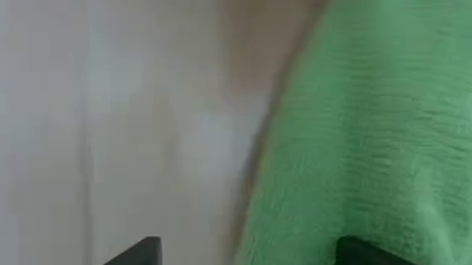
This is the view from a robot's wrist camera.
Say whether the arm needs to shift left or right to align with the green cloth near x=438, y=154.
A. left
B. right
B. right
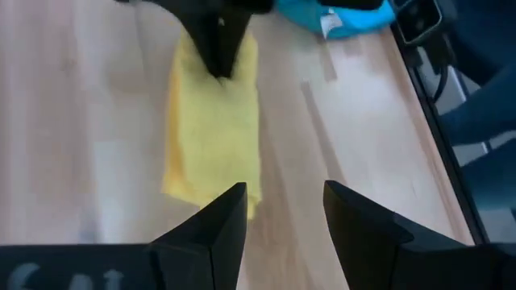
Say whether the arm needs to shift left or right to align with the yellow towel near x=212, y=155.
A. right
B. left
B. left
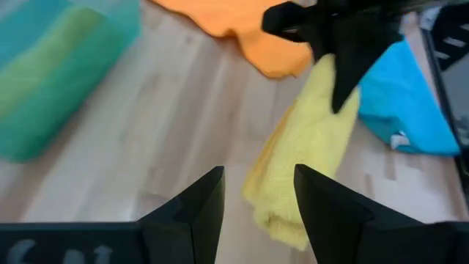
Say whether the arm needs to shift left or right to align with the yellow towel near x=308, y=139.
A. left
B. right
B. right
